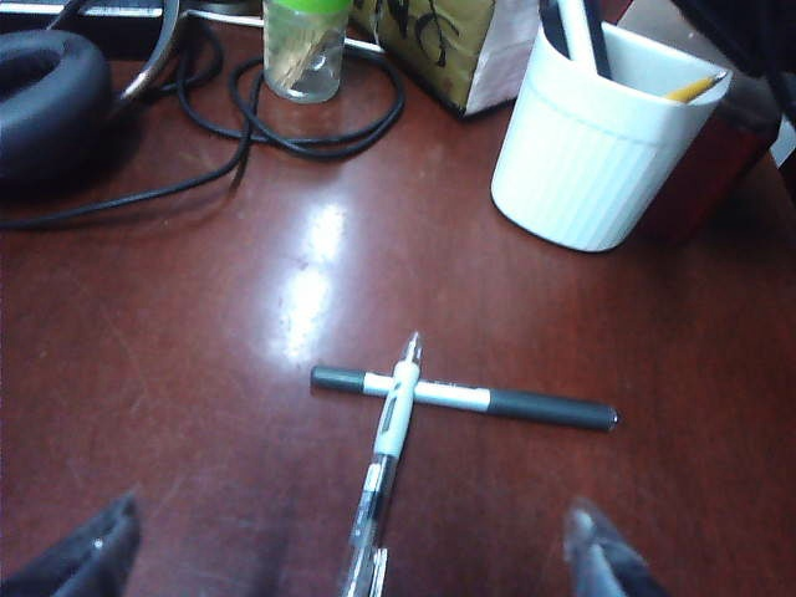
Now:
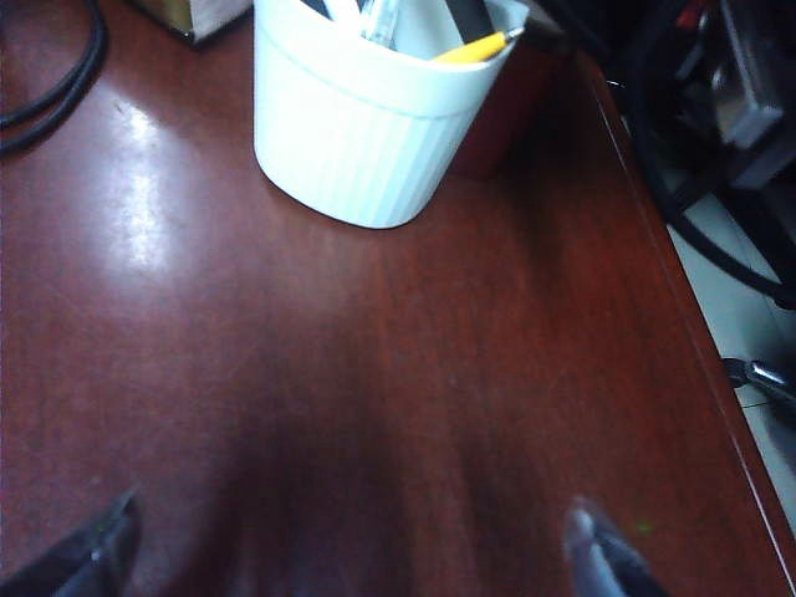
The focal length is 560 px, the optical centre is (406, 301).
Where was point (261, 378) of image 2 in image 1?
[465, 336]
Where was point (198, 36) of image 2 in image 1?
[467, 111]
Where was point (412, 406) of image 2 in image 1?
[586, 391]
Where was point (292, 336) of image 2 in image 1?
[494, 314]
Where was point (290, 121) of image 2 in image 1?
[531, 150]
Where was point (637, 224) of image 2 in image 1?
out of view
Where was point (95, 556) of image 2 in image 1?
on the gripper
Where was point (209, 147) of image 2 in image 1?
[457, 180]
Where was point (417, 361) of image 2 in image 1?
[596, 360]
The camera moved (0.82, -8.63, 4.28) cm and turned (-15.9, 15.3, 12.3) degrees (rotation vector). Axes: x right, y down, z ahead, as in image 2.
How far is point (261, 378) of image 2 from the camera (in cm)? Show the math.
In image 1: (465, 336)
Lens distortion: small
Corrected for the turn = (465, 336) rotated by (15.9, -15.3, -12.3) degrees = (303, 181)
Shift in y = 181 - 378 = -197 px
Pixels from centre = 181 - 301 = -120 px
Depth = (focal length · move down - pixels from centre · move ahead) / shift = (560 · (-8.63) - (-120) · 4.28) / (-197) = (-4832.8 - (-513.6)) / (-197) = -4319.2 / (-197) = 21.9 cm
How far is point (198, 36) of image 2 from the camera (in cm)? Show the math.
In image 1: (467, 111)
Lens distortion: small
Corrected for the turn = (467, 111) rotated by (15.9, -15.3, -12.3) degrees = (246, -84)
Shift in y = -84 - 36 = -120 px
Pixels from centre = -84 - 301 = -385 px
Depth = (focal length · move down - pixels from centre · move ahead) / shift = (560 · (-8.63) - (-385) · 4.28) / (-120) = (-4832.8 - (-1647.8)) / (-120) = -3185 / (-120) = 26.5 cm
